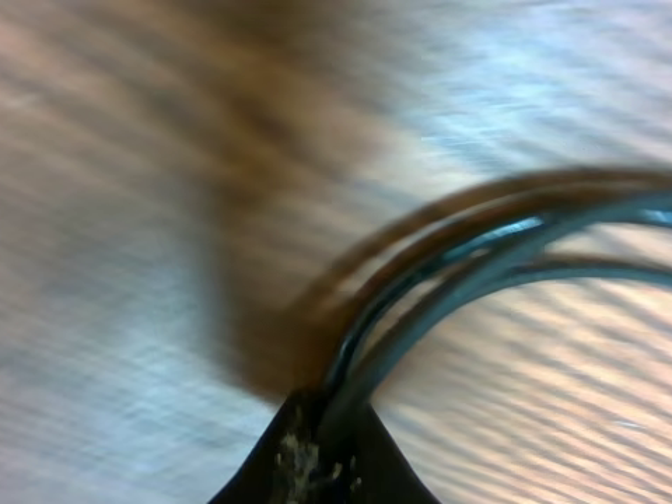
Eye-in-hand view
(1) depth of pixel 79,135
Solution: 7.6 cm.
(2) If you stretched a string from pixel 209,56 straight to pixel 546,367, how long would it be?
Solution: 8.8 cm.
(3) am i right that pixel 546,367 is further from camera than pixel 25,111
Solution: Yes.
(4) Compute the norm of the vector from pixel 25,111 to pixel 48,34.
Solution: 1.3 cm.
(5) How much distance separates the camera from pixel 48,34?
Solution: 7.1 cm.
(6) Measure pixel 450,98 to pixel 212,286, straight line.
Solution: 5.4 cm.
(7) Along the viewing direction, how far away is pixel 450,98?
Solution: 7.6 cm.
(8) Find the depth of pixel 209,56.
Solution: 7.2 cm.
